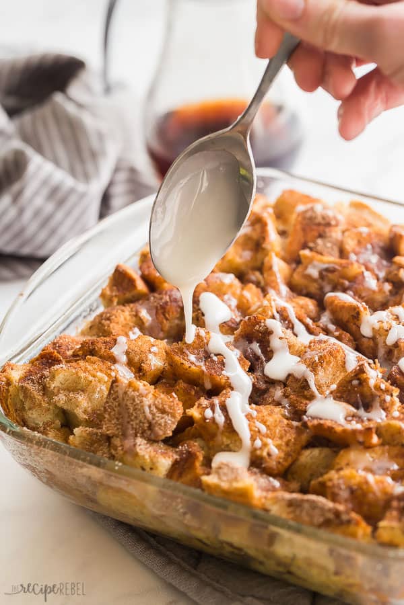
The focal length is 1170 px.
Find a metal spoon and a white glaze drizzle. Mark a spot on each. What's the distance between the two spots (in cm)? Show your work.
Metal spoon: at (217, 144), depth ≈ 52.1 cm
White glaze drizzle: at (236, 380), depth ≈ 48.4 cm
Difference in the image plane ≈ 10.3 cm
Depth difference = 52.1 - 48.4 = 3.7 cm
Total distance = √(difference in the image plane² + depth difference²) = √(10.3² + 3.7²) = 10.9 cm
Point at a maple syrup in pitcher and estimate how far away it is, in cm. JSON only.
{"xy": [218, 117], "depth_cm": 67.7}
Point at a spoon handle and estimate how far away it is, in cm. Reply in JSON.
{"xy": [266, 83], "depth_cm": 50.5}
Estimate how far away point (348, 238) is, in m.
0.558
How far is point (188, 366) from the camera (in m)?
0.486
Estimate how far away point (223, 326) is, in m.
0.516
